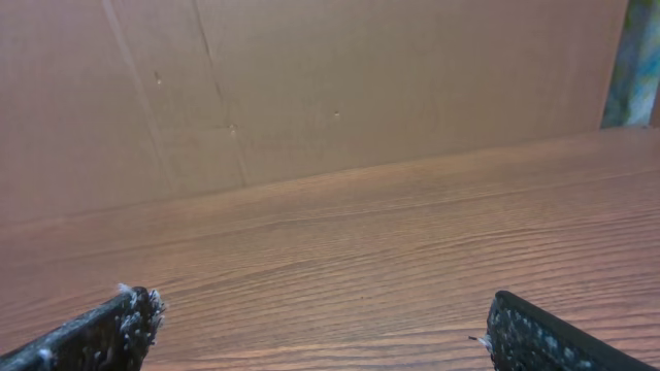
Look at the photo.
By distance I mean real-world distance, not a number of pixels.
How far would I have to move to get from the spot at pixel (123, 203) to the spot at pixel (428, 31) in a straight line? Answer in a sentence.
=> From the spot at pixel (123, 203) to the spot at pixel (428, 31) it is 658 mm.
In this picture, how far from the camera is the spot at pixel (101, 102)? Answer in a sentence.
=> The camera's distance to the spot at pixel (101, 102) comes out to 586 mm.
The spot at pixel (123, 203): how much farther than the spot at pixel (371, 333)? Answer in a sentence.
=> Relative to the spot at pixel (371, 333), the spot at pixel (123, 203) is further back by 372 mm.
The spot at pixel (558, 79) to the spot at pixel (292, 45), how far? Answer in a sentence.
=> The 3D distance between the spot at pixel (558, 79) and the spot at pixel (292, 45) comes to 463 mm.
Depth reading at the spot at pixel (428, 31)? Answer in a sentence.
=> Relative to the camera, the spot at pixel (428, 31) sits at a depth of 543 mm.
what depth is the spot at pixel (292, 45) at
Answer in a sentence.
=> The distance from the camera to the spot at pixel (292, 45) is 551 mm.
